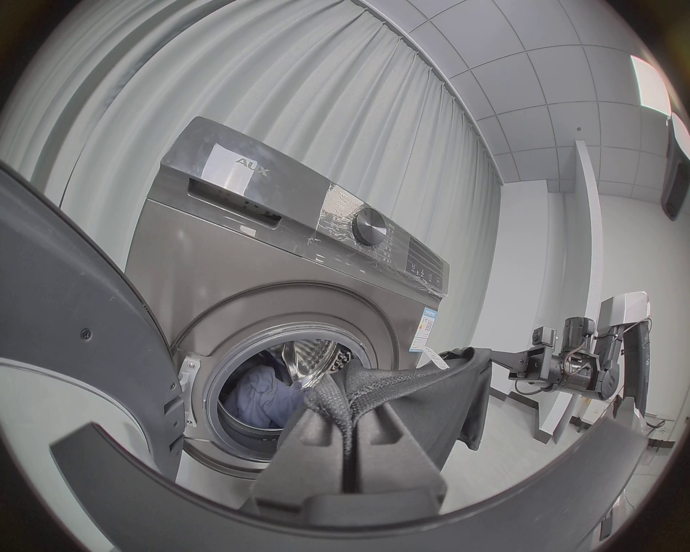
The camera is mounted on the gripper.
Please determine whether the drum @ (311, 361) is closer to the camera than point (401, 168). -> Yes
